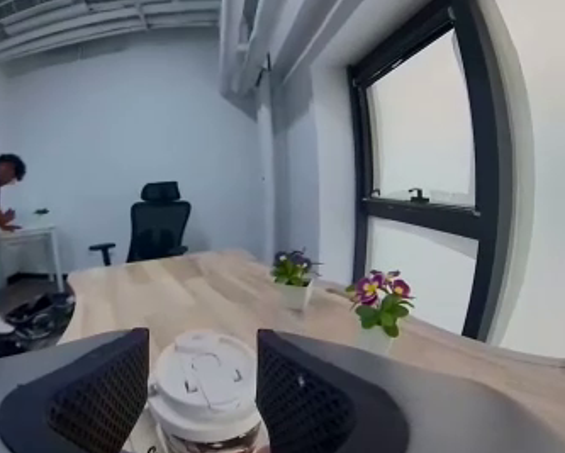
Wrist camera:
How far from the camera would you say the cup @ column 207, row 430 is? 13.2 centimetres
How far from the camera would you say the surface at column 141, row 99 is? 214.9 centimetres
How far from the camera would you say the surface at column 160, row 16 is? 179.3 centimetres
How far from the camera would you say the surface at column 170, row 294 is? 69.8 centimetres
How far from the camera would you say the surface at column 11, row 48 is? 132.8 centimetres
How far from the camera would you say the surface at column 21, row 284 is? 188.4 centimetres
